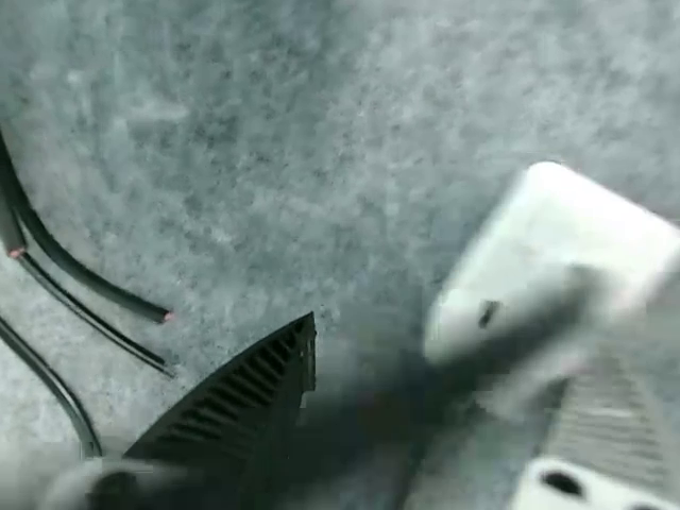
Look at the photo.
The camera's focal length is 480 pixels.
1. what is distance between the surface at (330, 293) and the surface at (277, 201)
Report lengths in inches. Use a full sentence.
Measured point to point, the surface at (330, 293) and the surface at (277, 201) are 1.1in apart.
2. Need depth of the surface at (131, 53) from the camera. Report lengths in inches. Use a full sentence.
The depth of the surface at (131, 53) is 4.8in.
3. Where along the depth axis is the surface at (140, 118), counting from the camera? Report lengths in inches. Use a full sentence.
In camera coordinates, the surface at (140, 118) has a depth of 5.0in.
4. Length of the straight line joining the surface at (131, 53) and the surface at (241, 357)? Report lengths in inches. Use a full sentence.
Between the surface at (131, 53) and the surface at (241, 357), the distance is 3.2in.
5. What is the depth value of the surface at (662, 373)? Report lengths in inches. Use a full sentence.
The surface at (662, 373) sits 4.2in from the camera.
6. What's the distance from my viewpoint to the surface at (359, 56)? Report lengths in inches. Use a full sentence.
The camera's distance to the surface at (359, 56) comes out to 4.2in.
